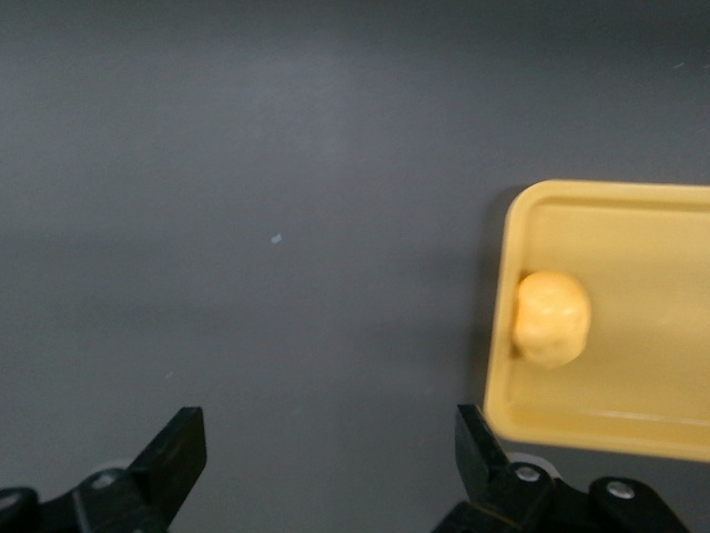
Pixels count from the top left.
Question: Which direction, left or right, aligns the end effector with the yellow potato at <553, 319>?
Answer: right

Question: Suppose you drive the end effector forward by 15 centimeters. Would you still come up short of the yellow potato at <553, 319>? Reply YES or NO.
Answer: YES

